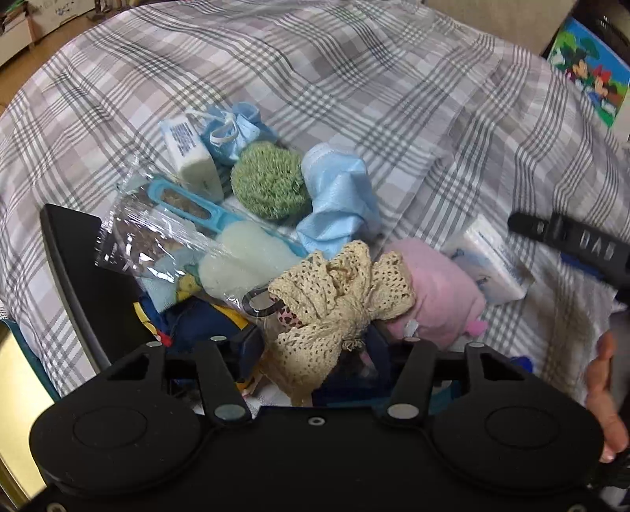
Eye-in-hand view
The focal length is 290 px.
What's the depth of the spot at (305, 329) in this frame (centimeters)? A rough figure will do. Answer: about 14 cm
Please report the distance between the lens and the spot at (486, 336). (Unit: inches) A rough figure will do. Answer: about 8 in
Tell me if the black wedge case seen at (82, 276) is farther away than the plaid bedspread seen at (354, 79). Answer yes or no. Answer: no
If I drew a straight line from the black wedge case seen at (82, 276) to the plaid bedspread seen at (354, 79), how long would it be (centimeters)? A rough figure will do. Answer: about 37 cm
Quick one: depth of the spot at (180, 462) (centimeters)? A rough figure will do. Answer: about 4 cm
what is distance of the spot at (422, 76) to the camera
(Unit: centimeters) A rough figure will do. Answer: about 37 cm
